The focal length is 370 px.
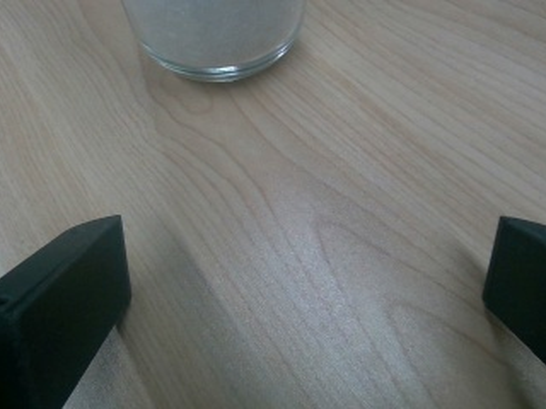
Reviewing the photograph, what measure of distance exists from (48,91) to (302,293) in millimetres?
101

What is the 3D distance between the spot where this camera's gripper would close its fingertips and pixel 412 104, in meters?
0.051

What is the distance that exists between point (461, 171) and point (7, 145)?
13.0 centimetres

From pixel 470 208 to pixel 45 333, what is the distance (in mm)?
99

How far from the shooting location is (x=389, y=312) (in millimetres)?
87

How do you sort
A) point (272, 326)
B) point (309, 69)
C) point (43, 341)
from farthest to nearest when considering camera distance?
point (309, 69)
point (272, 326)
point (43, 341)

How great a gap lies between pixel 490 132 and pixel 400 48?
1.62 inches

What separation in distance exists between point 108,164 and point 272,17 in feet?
0.198

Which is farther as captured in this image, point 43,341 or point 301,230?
point 301,230

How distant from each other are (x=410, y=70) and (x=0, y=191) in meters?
0.127

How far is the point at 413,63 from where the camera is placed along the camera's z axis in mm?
122

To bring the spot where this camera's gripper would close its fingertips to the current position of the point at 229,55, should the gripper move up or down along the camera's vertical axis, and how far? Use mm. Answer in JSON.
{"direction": "up", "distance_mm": 48}

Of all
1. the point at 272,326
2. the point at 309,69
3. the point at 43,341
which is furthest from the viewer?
the point at 309,69

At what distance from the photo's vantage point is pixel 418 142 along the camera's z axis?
10.8 centimetres

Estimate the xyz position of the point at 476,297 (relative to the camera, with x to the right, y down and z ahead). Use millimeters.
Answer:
(49, 22, 88)

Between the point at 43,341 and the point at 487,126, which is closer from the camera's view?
the point at 43,341

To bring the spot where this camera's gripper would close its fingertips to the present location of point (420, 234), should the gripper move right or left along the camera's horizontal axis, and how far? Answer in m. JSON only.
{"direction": "right", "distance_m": 0.029}

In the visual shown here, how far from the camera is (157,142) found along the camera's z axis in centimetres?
10.8

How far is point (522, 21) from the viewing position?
0.430ft

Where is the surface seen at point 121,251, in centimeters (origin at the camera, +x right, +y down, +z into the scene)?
(-3.0, 0.9, 7.3)

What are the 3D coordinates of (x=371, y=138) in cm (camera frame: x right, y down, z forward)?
(2.9, -1.9, 10.9)

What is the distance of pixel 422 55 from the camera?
0.124 m

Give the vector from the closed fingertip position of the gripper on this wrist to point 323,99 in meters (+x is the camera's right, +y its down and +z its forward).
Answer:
(0.007, -0.039, 0.003)

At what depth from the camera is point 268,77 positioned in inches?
4.70

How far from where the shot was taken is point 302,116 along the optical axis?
113 mm

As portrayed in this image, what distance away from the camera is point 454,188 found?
4.01 inches
